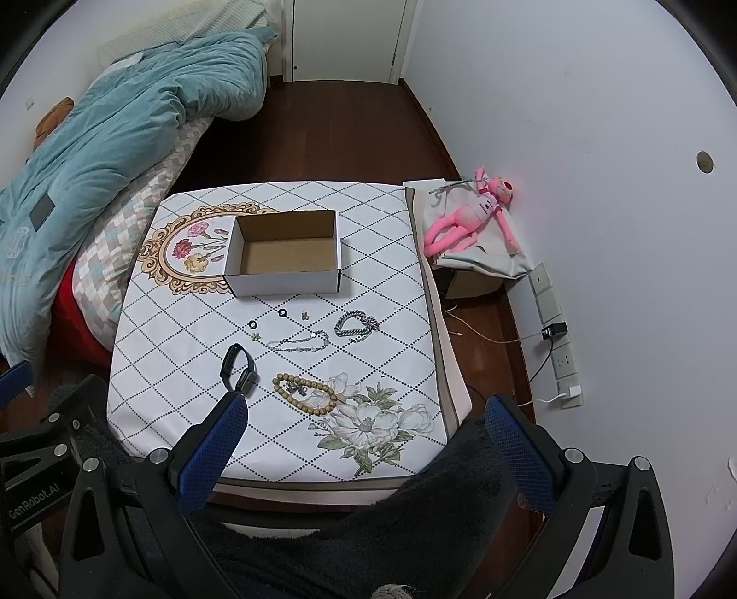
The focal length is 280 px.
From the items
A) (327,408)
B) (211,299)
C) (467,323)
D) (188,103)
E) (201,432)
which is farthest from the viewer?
(467,323)

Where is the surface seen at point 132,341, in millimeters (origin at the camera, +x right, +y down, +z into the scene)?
(-410, 49, 374)

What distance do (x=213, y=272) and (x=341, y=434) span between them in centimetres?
34.5

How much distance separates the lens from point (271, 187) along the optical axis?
21.32 inches

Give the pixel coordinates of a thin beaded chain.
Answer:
(300,342)

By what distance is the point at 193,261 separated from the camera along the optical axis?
17.77 inches

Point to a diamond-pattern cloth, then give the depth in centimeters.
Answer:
(184,369), 37.6 centimeters

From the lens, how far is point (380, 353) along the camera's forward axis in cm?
42.9

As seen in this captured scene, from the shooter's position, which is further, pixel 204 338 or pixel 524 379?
pixel 524 379

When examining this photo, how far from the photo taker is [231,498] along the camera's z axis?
0.35 m

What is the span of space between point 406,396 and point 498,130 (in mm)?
997

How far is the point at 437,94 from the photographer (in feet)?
4.02

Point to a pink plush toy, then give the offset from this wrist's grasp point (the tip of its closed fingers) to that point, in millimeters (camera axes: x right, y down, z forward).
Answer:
(470, 220), offset (344, -342, 733)

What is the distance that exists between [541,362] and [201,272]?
0.93 meters

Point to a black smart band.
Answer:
(237, 369)

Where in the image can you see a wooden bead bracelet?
[307,390]

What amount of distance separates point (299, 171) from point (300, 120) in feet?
1.75

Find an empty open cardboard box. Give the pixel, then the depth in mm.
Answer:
(285, 258), 474 mm

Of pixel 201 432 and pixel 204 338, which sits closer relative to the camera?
pixel 201 432

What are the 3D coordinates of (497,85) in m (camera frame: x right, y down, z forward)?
(0.495, -0.857, 0.726)

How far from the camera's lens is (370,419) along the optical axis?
38.8cm

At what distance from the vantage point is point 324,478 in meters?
0.34

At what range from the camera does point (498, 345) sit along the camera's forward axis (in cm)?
93.8
